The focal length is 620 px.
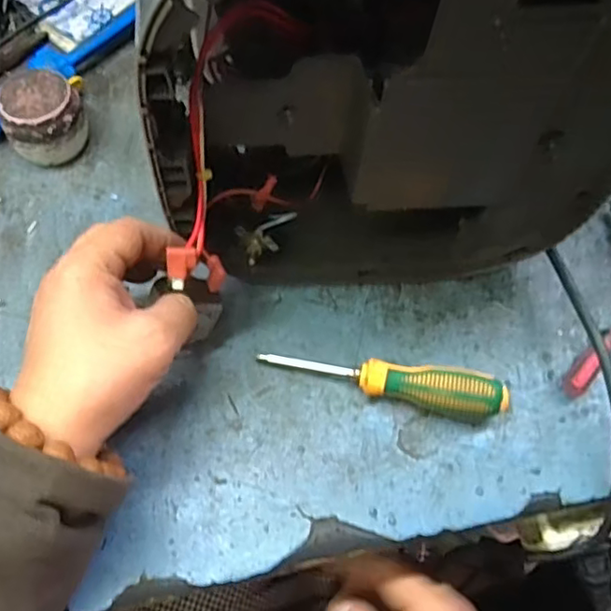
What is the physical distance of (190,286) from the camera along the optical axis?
389 mm

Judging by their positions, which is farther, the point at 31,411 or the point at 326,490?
the point at 326,490

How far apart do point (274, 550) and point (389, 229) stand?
0.724 ft

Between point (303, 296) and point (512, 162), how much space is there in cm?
16.1

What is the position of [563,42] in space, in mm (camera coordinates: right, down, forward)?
(108, -110, 279)

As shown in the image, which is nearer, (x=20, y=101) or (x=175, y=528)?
(x=175, y=528)

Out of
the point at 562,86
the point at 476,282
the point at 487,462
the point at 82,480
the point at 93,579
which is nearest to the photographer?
the point at 82,480

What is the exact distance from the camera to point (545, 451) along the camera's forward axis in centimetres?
39.5

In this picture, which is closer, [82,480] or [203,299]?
[82,480]

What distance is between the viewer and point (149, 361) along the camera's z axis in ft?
1.01

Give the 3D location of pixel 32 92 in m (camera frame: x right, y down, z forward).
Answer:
(-0.208, -0.162, 0.459)

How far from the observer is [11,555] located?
0.26m

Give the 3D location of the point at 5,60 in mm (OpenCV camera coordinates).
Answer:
(-265, -216, 533)

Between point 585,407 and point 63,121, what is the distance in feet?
1.38

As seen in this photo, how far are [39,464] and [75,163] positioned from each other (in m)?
0.31

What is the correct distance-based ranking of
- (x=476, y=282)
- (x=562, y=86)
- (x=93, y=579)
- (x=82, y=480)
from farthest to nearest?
(x=476, y=282) → (x=93, y=579) → (x=562, y=86) → (x=82, y=480)

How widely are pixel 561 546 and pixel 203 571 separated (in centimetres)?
23.0

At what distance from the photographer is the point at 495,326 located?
1.436 feet

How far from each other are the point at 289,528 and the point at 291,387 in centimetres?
9.2

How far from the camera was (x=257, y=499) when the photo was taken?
0.37 m

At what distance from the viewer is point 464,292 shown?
1.473 feet

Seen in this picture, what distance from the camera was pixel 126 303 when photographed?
0.32 meters

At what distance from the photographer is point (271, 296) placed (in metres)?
0.44
